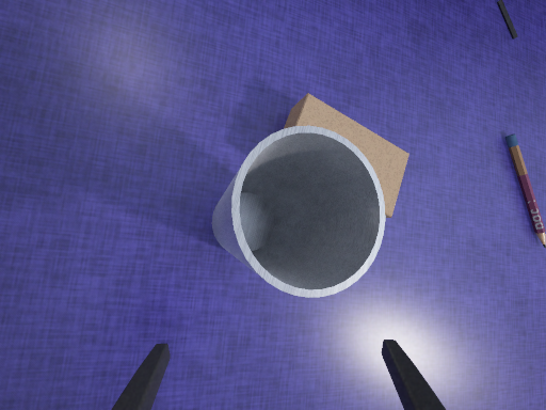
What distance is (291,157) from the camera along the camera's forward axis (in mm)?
156

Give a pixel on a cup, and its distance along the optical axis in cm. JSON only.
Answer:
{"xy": [303, 211], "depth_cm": 19.3}

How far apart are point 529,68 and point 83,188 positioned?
49.0cm

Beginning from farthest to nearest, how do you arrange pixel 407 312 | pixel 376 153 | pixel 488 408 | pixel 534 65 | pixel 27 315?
pixel 534 65 → pixel 488 408 → pixel 407 312 → pixel 376 153 → pixel 27 315

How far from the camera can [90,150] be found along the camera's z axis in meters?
0.196

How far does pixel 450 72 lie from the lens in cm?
32.1

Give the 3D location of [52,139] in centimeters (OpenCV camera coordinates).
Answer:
(-13.6, -4.1, 18.9)

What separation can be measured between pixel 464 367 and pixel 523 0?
43.7 centimetres

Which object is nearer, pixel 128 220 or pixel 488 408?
pixel 128 220

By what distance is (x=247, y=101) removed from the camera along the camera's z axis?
0.777ft

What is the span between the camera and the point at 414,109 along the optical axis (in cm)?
29.7

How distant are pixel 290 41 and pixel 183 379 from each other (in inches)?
10.55

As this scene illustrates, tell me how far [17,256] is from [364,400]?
265 millimetres

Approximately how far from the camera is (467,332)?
0.292m

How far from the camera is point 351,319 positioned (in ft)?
0.819

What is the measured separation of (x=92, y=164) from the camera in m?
0.195

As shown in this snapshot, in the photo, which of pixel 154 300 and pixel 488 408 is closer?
pixel 154 300

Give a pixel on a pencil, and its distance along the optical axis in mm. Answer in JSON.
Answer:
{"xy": [526, 187], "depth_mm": 335}

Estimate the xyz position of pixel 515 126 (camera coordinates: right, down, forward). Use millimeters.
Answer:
(277, -90, 350)
